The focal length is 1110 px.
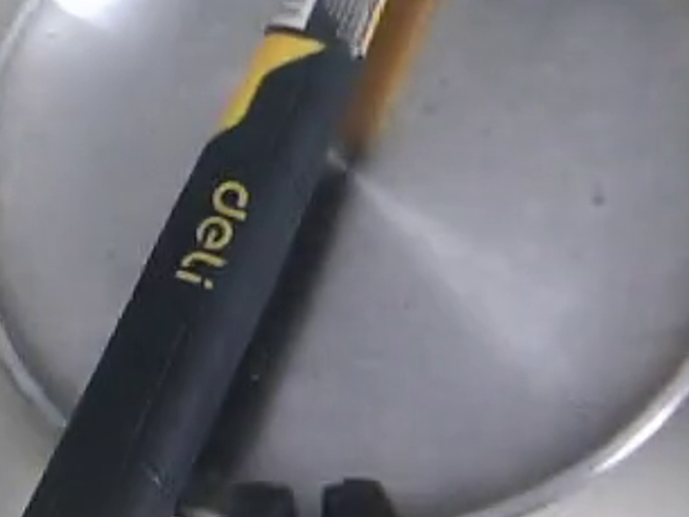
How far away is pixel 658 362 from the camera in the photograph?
25.9 cm

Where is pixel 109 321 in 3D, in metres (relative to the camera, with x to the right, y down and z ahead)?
(-0.060, 0.016, 0.282)

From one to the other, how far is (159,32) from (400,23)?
6.6 cm

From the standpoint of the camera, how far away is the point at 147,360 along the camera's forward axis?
0.244 metres

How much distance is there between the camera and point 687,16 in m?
0.278

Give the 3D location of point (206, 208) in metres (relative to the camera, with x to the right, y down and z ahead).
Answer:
(-0.032, -0.011, 0.255)

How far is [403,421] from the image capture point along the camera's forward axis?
0.267 meters

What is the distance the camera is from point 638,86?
0.280 metres

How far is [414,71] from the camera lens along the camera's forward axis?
0.294 metres

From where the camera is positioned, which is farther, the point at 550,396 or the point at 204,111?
the point at 204,111

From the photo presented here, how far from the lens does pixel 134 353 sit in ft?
0.803

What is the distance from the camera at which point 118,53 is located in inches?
11.96

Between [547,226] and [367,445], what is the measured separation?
0.231ft

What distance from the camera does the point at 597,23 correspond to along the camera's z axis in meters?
0.284

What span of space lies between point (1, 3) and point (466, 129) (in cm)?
14.5

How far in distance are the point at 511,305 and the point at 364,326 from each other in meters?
0.036

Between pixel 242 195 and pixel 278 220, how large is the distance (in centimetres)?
1.0

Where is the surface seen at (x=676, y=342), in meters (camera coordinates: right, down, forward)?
(0.076, 0.019, 0.260)

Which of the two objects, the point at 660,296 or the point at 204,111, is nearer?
the point at 660,296

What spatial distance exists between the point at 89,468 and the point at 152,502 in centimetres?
1.5

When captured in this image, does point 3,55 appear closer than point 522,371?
No
